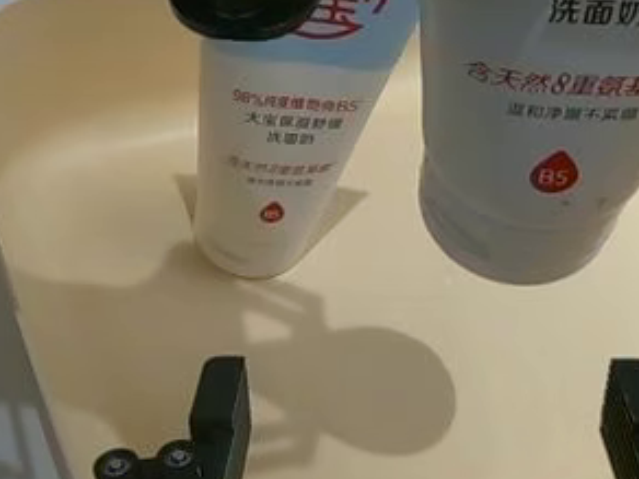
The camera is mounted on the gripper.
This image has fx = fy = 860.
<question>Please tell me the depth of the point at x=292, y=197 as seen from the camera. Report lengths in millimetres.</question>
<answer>About 310 millimetres from the camera.</answer>
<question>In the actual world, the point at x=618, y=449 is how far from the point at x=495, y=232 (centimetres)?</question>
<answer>Somewhere around 5.5 centimetres.</answer>
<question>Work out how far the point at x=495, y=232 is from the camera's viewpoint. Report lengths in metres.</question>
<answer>It's 0.184 metres away.</answer>
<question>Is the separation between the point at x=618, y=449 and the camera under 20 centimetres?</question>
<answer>Yes.</answer>
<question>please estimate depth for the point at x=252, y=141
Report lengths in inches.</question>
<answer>Maybe 11.3 inches.</answer>
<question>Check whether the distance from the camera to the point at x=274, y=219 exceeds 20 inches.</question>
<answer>No.</answer>
